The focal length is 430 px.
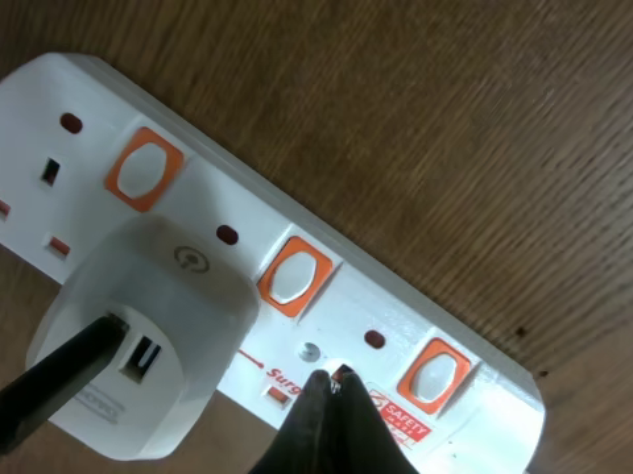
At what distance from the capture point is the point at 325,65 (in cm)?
13.2

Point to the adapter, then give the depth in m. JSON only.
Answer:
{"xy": [139, 335], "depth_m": 0.103}

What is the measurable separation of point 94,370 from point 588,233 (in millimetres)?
145

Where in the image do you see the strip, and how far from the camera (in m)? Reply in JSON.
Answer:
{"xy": [356, 282], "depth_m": 0.128}

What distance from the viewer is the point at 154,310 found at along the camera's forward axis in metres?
0.101

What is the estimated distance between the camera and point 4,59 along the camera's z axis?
0.502 ft

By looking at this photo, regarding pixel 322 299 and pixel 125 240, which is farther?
pixel 322 299

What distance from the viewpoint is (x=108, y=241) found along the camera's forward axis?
0.109 meters

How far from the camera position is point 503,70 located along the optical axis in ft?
0.405

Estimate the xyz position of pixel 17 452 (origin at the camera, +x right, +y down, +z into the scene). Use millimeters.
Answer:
(-150, 109, 222)

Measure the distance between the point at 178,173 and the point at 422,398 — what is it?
101mm

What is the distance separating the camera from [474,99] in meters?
0.128

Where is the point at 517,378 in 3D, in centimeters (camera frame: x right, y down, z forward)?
(6.6, 4.6, 13.6)

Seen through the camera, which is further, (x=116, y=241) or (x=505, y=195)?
(x=505, y=195)

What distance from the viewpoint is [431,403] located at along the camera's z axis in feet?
0.436

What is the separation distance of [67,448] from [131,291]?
165mm

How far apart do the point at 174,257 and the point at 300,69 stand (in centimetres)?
6.9

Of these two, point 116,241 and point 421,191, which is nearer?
point 116,241

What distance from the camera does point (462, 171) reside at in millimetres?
135
